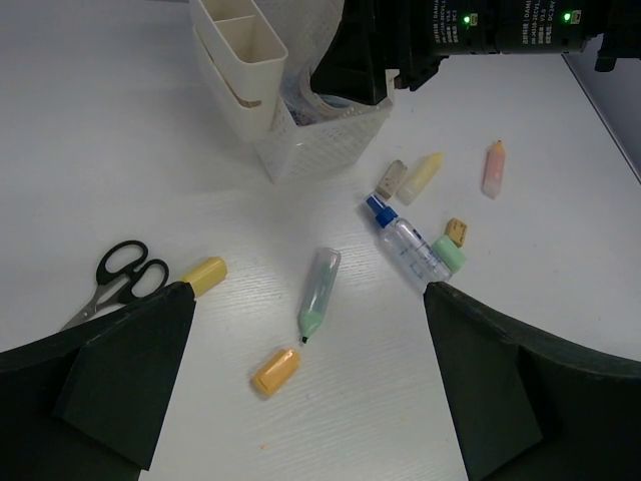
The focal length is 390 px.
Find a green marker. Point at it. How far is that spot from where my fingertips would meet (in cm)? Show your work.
Where the fingertips would meet: at (307, 289), depth: about 14.9 cm
Green marker: at (324, 273), depth: about 40.5 cm
Forward = object depth - fingertip depth = 40.5 - 14.9 = 25.6 cm
Right of the fingertips: about 0.7 cm
Down from the fingertips: about 1.1 cm
Total distance = sqrt(forward^2 + right^2 + down^2) = sqrt(25.6^2 + 0.7^2 + 1.1^2) = 25.6 cm
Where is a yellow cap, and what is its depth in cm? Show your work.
Location: (270, 378)
Opposite edges: (258, 390), (296, 352)
Apparent span = sqrt((296 - 258)^2 + (390 - 352)^2) = 54 px
Actual span: about 4.7 cm
Distance from the camera = focal length * actual span / apparent span = 390 * 4.7 / 54 = 33.9 cm
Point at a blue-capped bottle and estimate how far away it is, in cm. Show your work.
Location: (402, 239)
Opposite edges: (389, 254), (417, 231)
Apparent span = sqrt((417 - 389)^2 + (254 - 231)^2) = 36 px
Actual span: about 4.0 cm
Distance from the camera = focal length * actual span / apparent span = 390 * 4.0 / 36 = 43.3 cm
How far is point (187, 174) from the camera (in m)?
0.41
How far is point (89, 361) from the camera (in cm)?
8.5
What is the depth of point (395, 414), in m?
0.38
